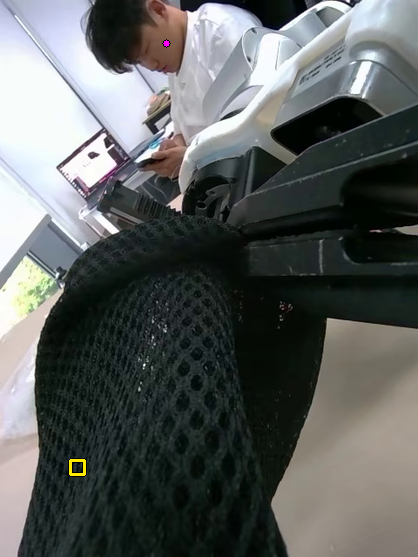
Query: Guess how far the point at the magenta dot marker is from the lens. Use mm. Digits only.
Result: 880
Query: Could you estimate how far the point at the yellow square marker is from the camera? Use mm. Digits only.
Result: 73
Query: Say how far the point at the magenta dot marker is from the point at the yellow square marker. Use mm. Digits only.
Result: 1041
